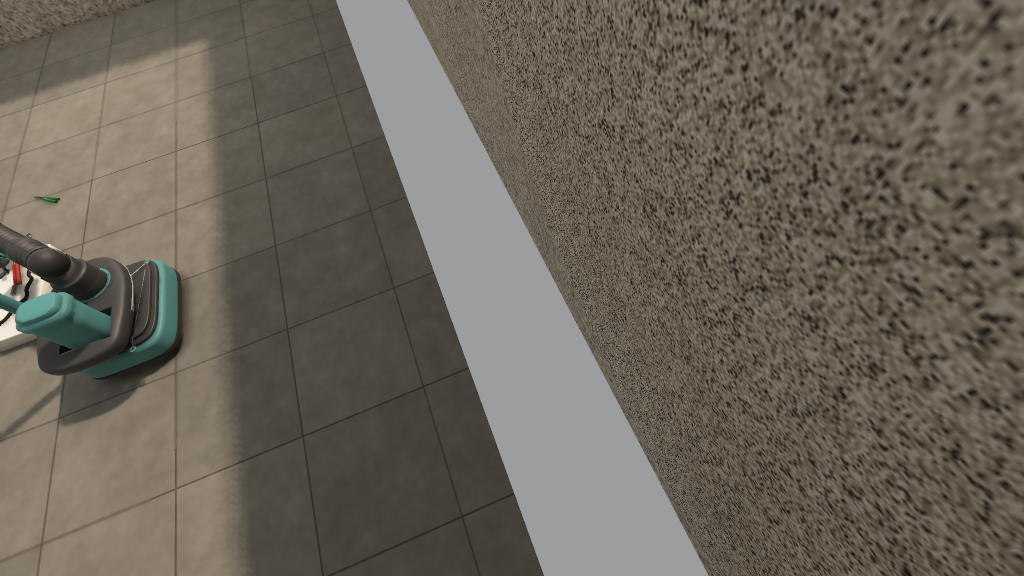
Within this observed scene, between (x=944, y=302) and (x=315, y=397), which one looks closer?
(x=944, y=302)

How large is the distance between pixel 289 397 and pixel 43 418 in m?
1.139

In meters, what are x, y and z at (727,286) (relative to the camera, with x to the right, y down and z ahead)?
(0.337, -0.002, 0.703)

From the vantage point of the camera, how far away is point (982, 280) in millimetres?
354

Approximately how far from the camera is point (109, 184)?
271.1 centimetres

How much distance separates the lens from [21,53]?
3603 mm

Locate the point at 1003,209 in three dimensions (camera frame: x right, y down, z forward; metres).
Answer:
(0.353, -0.056, 0.323)

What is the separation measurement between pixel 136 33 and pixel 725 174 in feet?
15.679

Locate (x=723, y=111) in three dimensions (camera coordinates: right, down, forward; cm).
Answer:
(26.4, -22.0, 56.1)

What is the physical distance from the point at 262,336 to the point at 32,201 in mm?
1999

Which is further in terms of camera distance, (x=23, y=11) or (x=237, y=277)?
(x=23, y=11)

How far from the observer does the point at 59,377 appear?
208.7cm

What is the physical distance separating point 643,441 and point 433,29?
2.502 meters

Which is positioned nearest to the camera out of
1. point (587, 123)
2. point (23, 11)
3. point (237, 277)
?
point (587, 123)

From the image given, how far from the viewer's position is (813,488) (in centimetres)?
68.9

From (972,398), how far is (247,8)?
4649 mm

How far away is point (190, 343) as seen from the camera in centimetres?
209.9

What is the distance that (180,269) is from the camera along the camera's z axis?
2325mm

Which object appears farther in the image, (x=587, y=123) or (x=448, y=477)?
(x=448, y=477)

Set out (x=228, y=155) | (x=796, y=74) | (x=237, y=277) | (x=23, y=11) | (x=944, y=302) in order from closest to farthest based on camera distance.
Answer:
(x=944, y=302) < (x=796, y=74) < (x=237, y=277) < (x=228, y=155) < (x=23, y=11)

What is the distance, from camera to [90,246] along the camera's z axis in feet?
8.122

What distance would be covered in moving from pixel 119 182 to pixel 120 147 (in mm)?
339

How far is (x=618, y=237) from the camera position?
1071 mm
